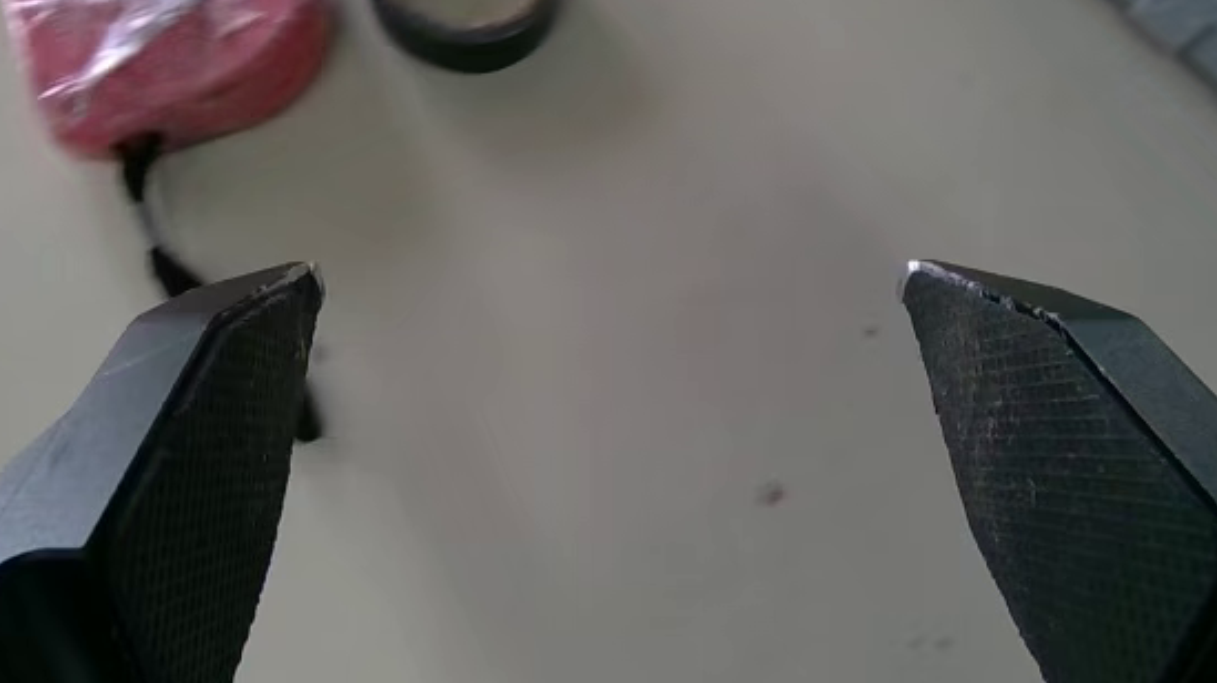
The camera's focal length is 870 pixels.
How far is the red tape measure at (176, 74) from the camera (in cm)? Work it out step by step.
Actual span ≈ 5.4 cm
Opposite edges: (39, 110), (329, 34)
Apparent span = √((329 − 39)² + (110 − 34)²) = 300 px
Distance = focal length × actual span / apparent span = 870 × 5.4 / 300 = 15.7 cm
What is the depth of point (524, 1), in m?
0.183
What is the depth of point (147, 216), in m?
0.160
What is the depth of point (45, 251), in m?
0.159
